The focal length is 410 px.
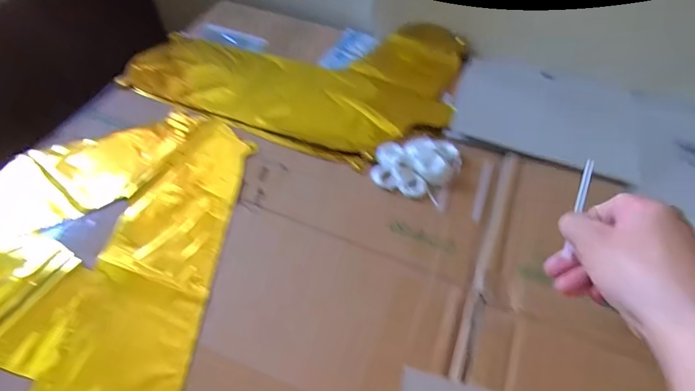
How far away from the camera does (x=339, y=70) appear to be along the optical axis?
1.721ft

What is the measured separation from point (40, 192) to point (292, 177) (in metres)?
0.303

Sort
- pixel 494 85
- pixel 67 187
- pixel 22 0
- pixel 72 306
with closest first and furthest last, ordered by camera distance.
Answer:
pixel 72 306 < pixel 67 187 < pixel 494 85 < pixel 22 0

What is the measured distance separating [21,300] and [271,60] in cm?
37.9

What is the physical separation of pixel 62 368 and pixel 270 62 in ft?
1.322

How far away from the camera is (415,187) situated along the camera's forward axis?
1.348 feet

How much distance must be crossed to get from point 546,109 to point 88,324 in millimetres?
574

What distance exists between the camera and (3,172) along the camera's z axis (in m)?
0.433

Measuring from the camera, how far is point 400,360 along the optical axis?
31.5 centimetres

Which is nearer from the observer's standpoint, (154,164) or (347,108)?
(154,164)

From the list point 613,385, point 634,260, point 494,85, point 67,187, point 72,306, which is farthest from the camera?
point 494,85

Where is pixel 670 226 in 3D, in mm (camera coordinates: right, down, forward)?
(195, 19, 245)

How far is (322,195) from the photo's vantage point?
0.405 metres

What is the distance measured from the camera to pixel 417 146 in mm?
438

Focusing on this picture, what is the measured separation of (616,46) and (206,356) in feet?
1.881

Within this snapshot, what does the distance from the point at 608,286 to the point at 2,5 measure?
797 millimetres

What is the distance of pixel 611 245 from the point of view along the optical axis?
253mm

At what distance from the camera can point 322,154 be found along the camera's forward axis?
1.444ft

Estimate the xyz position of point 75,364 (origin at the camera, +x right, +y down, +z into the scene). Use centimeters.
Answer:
(-21.5, 13.3, 32.0)

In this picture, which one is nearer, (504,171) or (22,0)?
(504,171)

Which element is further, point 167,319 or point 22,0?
point 22,0

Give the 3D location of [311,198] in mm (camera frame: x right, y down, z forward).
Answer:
(-36, 3, 403)

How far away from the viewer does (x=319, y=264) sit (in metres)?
0.356
